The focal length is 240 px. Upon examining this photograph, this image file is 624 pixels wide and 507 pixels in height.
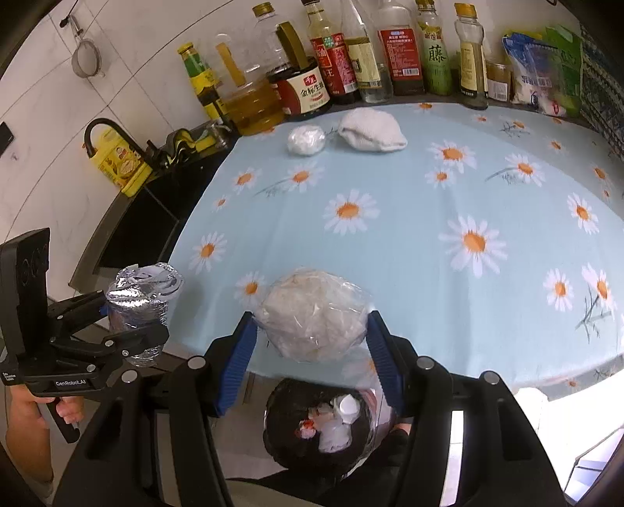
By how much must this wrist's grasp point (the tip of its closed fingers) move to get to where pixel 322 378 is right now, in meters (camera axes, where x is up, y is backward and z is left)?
(-0.058, -0.044, -0.010)

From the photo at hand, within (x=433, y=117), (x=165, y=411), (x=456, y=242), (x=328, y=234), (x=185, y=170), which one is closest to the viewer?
(x=165, y=411)

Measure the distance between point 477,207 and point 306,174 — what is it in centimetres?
21.8

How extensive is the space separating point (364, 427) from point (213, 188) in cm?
57.4

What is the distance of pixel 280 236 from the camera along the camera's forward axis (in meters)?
0.255

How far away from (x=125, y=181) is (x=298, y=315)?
773 millimetres

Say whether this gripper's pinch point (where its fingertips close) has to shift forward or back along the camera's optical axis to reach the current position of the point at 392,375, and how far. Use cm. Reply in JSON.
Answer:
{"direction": "back", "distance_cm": 5.3}

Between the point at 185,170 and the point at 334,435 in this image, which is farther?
the point at 185,170

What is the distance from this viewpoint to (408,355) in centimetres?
8.0

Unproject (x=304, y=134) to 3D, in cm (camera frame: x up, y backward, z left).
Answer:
(17.4, -30.3, 0.6)

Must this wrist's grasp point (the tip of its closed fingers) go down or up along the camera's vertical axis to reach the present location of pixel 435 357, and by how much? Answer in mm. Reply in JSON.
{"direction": "down", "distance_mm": 35}

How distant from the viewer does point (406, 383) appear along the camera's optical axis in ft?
0.226

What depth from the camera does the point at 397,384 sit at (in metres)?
0.071

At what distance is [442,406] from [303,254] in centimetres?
19.4

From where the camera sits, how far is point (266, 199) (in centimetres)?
30.9

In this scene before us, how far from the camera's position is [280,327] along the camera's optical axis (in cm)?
11.0

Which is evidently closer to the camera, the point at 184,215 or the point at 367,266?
the point at 367,266

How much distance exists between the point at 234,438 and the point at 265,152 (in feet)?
3.928

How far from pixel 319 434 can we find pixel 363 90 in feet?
2.433

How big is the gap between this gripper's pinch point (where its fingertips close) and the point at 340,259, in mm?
101

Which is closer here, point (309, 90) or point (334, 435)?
point (309, 90)

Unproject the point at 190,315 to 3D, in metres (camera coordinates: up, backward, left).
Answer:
(-0.063, -0.241, 0.133)

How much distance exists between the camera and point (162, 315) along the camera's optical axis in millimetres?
148

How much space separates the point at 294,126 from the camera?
0.411 meters

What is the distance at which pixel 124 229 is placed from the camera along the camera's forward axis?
551 millimetres

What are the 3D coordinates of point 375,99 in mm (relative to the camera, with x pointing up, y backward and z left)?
(301, -363, -125)

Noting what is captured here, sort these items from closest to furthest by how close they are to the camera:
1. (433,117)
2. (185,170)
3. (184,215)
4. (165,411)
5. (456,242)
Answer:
(165,411) < (456,242) < (433,117) < (185,170) < (184,215)
